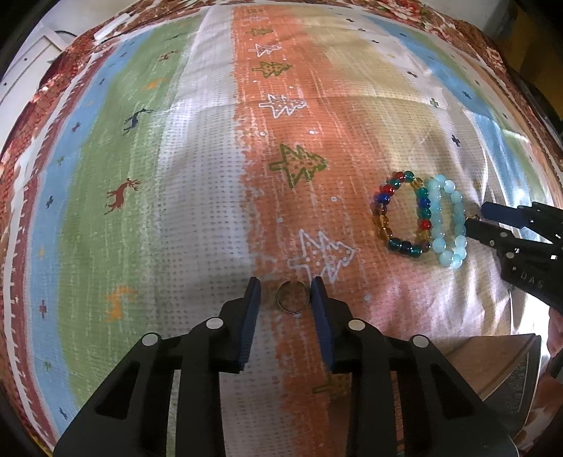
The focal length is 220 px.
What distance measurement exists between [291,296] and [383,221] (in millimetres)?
79

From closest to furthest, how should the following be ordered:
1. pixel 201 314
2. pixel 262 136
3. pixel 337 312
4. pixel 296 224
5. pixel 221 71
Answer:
pixel 337 312
pixel 201 314
pixel 296 224
pixel 262 136
pixel 221 71

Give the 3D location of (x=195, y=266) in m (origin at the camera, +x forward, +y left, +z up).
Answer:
(0.120, 0.054, -0.020)

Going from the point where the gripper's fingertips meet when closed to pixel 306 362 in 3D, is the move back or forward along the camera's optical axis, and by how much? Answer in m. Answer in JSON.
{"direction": "back", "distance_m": 0.022}

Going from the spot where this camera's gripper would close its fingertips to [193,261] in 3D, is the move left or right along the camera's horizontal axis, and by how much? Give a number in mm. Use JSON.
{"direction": "left", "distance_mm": 55}

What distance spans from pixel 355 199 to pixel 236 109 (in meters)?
0.125

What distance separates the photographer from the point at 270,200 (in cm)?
13.8

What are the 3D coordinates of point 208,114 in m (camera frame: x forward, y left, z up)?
(0.159, 0.067, 0.102)

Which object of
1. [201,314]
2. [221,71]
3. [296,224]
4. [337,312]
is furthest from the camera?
[221,71]

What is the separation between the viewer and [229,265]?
0.122 meters

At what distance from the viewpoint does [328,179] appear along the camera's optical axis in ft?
0.482

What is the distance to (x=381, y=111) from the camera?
171 millimetres

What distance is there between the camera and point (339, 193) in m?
0.144

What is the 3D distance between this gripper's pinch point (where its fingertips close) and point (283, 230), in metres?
0.036

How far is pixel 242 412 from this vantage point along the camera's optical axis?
94 mm

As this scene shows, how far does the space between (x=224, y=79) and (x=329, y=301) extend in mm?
224

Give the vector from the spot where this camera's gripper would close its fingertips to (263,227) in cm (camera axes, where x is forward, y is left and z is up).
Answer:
(0.1, 1.3, 3.7)

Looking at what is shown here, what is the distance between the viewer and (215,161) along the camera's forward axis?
0.472 feet

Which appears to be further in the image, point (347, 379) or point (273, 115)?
point (273, 115)

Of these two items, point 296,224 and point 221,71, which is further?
point 221,71

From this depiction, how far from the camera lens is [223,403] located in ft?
0.310

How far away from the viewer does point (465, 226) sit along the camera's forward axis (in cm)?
13.9

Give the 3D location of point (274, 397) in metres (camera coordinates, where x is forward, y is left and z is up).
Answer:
(0.099, 0.006, -0.097)

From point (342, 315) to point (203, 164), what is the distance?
13.1cm

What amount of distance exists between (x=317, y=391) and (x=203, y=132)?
7.94 inches

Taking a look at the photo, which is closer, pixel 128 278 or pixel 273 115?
pixel 128 278

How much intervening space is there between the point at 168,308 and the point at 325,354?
0.094m
